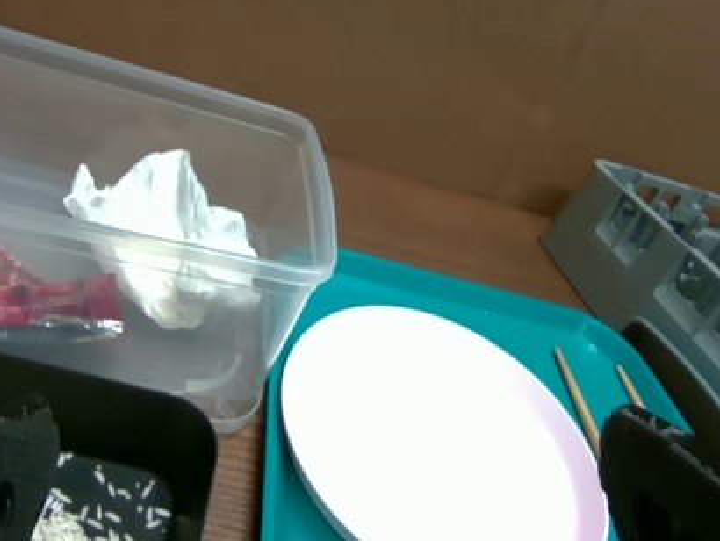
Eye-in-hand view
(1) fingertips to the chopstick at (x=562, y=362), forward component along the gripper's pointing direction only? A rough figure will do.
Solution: ~27 centimetres
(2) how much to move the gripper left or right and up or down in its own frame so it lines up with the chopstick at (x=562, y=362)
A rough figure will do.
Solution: 17 centimetres right, then 21 centimetres down
